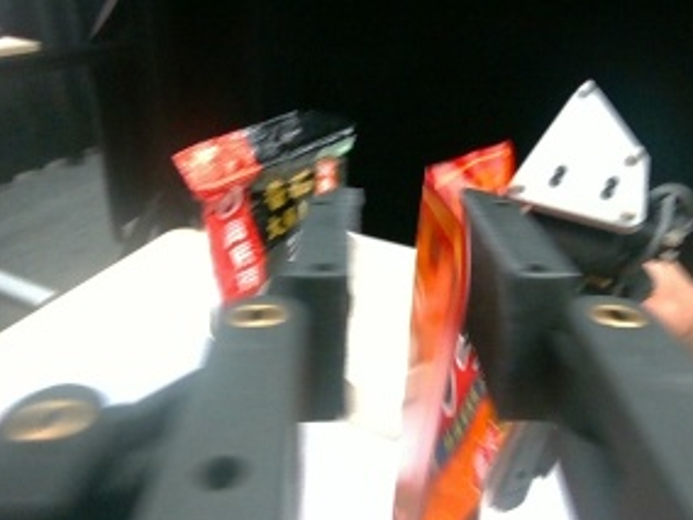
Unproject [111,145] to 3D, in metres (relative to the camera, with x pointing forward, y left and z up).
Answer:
(1.482, 0.645, 0.316)

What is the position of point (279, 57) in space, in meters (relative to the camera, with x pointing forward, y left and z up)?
(1.200, 0.150, 0.458)

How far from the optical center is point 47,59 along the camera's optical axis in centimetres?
122.3

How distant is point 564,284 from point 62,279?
192.1 cm

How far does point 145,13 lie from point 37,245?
103.3cm

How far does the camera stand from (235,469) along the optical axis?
0.05m

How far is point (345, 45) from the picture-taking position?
1.09 metres

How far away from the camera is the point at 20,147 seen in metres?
2.31

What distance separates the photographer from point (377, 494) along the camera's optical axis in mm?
378

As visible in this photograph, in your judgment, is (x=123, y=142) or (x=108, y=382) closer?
(x=108, y=382)

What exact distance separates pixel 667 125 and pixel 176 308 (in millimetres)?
800

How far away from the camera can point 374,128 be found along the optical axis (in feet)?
3.69

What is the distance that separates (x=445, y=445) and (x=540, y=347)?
76 millimetres

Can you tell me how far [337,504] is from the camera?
37.2 cm

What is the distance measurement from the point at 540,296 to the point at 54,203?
8.084 feet

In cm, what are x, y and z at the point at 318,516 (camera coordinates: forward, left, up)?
(36.3, 1.9, -17.5)

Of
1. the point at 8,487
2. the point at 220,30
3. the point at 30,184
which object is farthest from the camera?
the point at 30,184

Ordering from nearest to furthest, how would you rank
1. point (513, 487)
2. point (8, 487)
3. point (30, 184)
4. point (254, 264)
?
point (8, 487)
point (513, 487)
point (254, 264)
point (30, 184)

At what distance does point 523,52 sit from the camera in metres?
0.90

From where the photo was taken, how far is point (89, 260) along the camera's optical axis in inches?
73.32

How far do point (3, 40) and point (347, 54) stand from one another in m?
0.88

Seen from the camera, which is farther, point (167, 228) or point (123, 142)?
point (167, 228)

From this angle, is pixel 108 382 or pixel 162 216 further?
pixel 162 216
